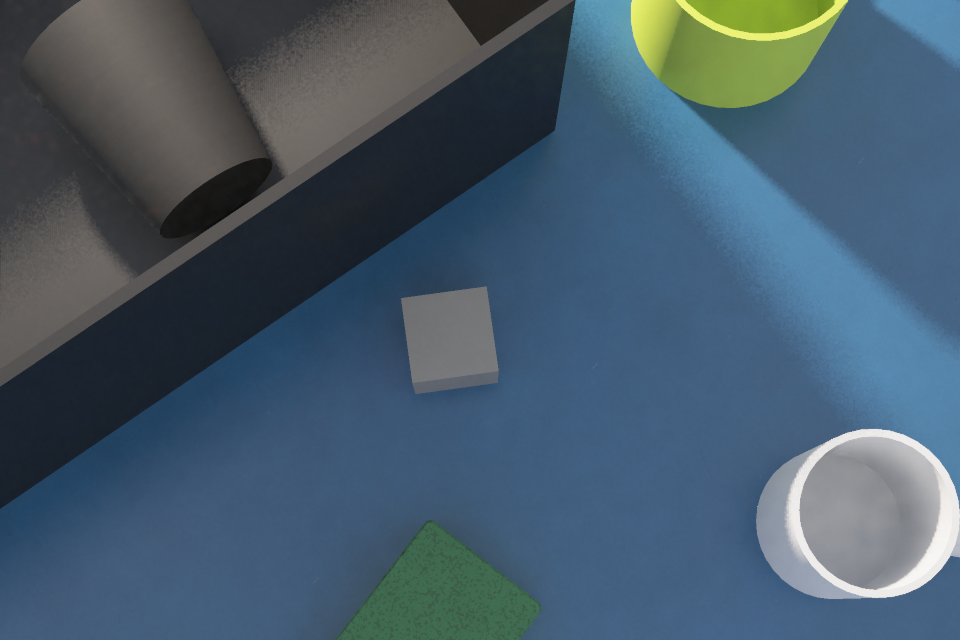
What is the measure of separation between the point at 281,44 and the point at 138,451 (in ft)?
0.660

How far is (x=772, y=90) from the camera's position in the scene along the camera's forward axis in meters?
0.762

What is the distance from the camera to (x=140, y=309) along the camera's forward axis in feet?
1.994

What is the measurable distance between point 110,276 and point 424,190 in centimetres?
15.6

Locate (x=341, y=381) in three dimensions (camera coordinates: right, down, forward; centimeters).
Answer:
(-6.3, 2.8, 75.5)

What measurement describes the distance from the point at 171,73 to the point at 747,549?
32.8 cm

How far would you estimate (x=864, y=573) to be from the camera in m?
0.736

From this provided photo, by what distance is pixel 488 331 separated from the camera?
72.0 cm

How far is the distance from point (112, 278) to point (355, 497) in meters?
0.151

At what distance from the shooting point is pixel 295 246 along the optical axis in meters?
0.666

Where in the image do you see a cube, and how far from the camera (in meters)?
[450, 340], 0.720 meters

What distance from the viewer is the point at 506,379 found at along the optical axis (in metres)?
0.755

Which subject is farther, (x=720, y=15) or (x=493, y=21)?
(x=720, y=15)

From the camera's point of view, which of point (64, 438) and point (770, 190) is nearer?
point (64, 438)

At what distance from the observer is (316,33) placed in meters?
0.780

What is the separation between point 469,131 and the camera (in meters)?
0.679

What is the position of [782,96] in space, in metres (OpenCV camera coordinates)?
(0.142, -0.105, 0.778)

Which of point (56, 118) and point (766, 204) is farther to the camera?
point (766, 204)
